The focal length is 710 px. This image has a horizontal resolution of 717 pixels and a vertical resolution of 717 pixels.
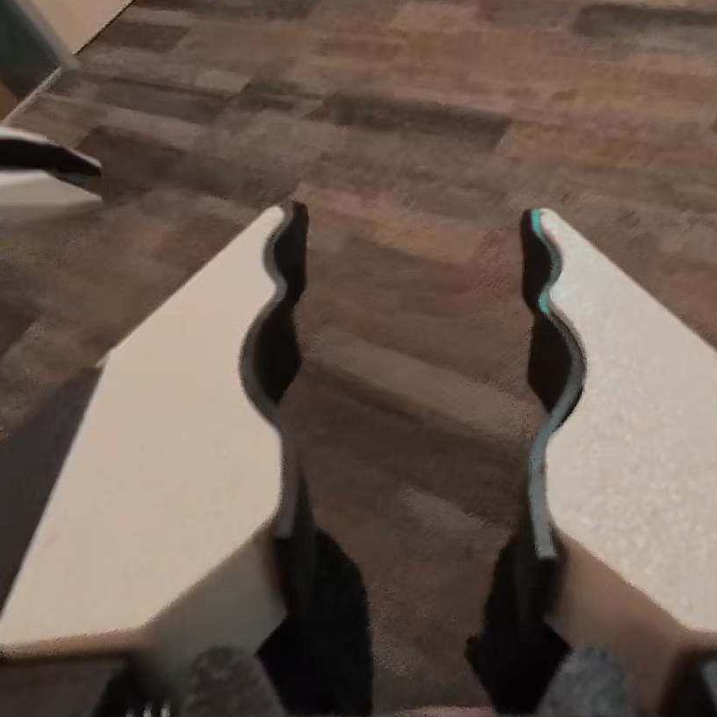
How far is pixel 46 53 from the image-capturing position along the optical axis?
282.3 centimetres

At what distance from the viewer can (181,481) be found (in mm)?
81

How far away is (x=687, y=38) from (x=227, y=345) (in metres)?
2.076

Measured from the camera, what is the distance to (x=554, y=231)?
4.64 inches

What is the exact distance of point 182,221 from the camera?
2114 mm

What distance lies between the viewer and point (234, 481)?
80 millimetres

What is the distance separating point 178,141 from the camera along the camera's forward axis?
2.341m

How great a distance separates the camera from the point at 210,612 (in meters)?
0.071

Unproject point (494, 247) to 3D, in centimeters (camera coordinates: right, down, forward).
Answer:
(32.8, -27.2, 163.7)

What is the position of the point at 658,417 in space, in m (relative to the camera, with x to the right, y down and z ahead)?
(0.036, 0.006, 0.083)

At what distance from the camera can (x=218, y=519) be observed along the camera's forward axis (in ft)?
0.250

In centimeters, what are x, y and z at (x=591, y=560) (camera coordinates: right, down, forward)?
(2.3, 1.9, 6.9)

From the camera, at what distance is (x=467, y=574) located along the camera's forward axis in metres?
1.288
